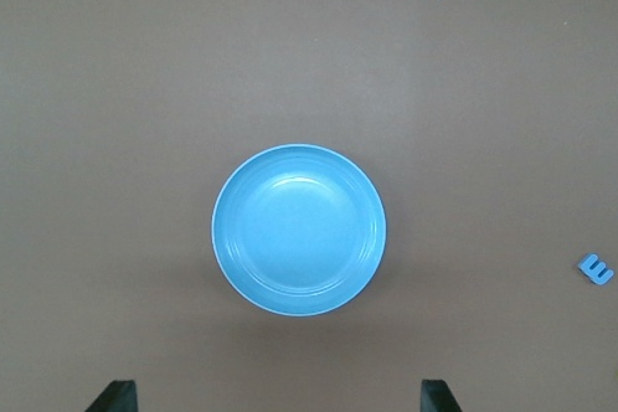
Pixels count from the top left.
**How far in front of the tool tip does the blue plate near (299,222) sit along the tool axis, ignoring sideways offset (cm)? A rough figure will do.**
Estimated 40 cm.

